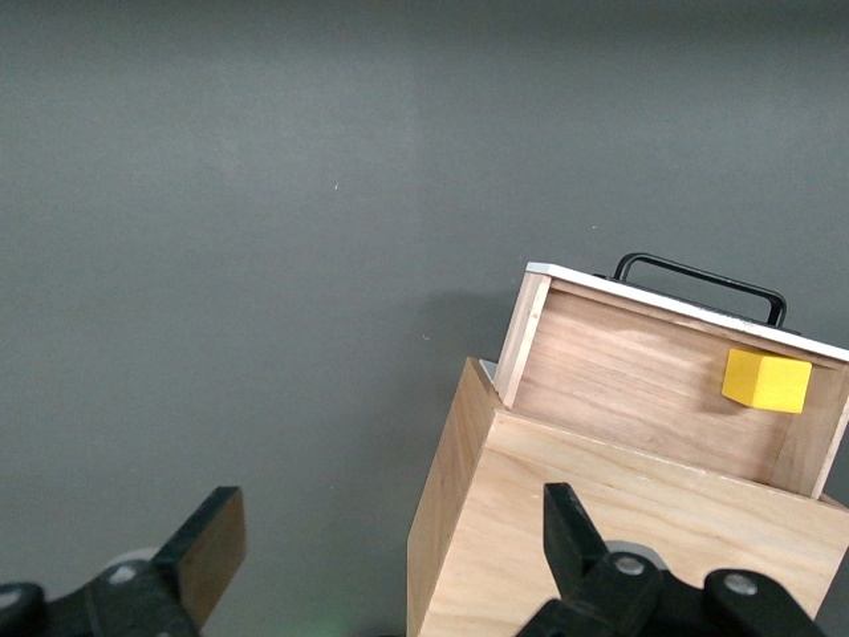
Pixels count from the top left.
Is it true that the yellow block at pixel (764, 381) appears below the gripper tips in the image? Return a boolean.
false
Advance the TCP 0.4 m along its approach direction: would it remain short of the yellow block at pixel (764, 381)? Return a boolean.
false
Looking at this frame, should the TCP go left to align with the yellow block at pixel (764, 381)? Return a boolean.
false
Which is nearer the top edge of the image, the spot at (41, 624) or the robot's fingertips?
the robot's fingertips
